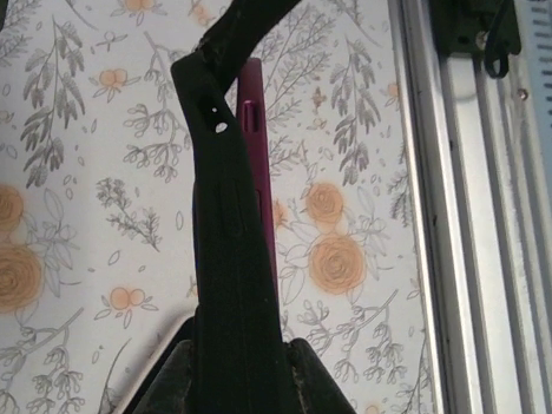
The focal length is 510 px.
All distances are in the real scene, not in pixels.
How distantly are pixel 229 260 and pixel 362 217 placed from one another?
274mm

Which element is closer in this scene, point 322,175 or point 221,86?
point 221,86

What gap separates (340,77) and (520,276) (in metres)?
0.192

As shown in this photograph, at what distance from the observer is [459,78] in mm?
395

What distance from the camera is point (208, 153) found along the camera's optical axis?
11.0 centimetres

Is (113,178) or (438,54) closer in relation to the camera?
(113,178)

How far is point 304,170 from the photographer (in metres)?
0.347

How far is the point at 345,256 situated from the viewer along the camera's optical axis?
1.138 ft

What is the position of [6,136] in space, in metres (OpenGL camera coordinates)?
(-0.162, 0.042, -0.292)

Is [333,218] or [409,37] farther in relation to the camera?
[409,37]

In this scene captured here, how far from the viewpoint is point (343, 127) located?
362 millimetres

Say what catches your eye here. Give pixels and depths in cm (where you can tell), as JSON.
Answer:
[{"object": "magenta case", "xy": [254, 137]}, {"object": "phone", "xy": [264, 176]}, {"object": "metal rail", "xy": [486, 256], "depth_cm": 37.7}]

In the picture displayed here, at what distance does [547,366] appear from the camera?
0.373m

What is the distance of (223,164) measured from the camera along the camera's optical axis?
0.105 m

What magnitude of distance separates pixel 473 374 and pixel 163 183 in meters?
0.243

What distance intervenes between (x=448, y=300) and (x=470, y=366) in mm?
45

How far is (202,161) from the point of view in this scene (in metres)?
0.110

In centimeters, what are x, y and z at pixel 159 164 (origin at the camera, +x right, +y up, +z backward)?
(-7.4, 2.7, -31.8)
